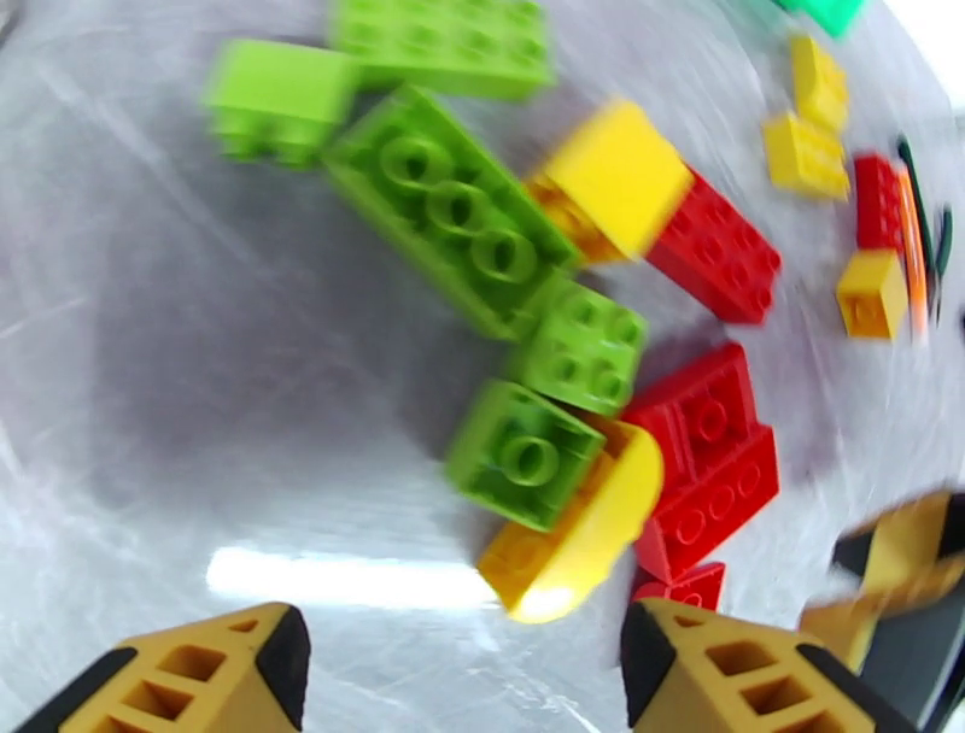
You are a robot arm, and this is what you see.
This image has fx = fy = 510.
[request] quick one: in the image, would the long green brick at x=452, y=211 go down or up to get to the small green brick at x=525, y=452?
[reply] down
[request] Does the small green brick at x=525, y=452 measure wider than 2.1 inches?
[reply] nope
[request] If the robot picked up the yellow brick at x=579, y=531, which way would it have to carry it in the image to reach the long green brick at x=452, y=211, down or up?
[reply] up
